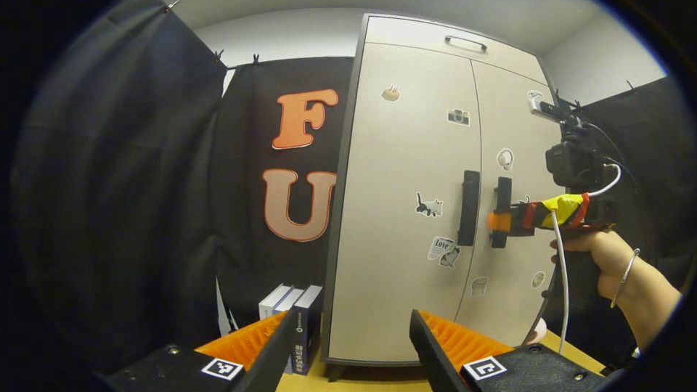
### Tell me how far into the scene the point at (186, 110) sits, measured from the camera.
703 mm.

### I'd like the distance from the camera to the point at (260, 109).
933 mm.

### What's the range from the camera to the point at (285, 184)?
900 mm.

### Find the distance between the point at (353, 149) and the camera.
408 mm.

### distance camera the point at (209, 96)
834 mm.

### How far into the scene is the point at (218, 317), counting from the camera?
882 mm.

